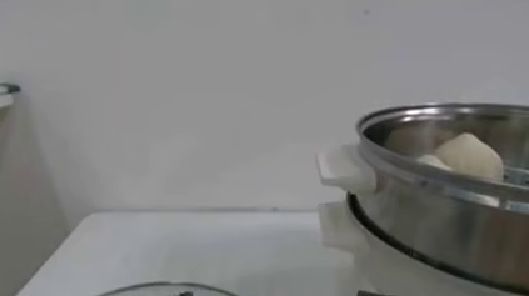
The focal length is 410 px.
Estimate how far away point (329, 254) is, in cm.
59.1
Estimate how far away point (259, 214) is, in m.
0.70
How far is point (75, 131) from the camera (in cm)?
67.1
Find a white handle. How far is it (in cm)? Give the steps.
Position in the image: (347, 174)
Edges: (318, 169), (373, 169)
Span in pixels = 373 − 318 = 55 px
Actual span ≈ 4.6 cm
Depth = focal length × actual span ÷ span in pixels = 410 × 4.6 ÷ 55 = 34.3 cm
